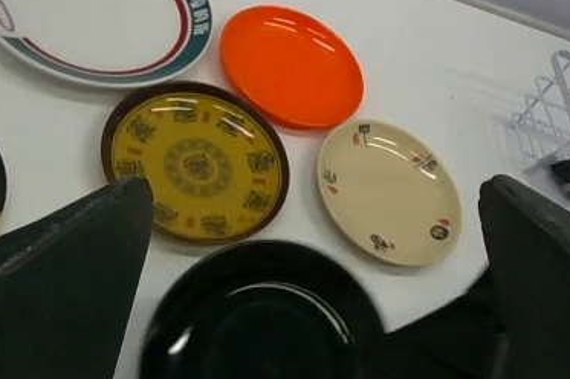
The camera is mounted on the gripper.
> Going by the photo, to move the green-and-red-rimmed plate at (87, 0) to where the cream plate at (390, 196) is, would you go right or left?
right
> On screen, must the cream plate at (390, 196) move down or up to reach the green-and-red-rimmed plate at (87, 0)?
up
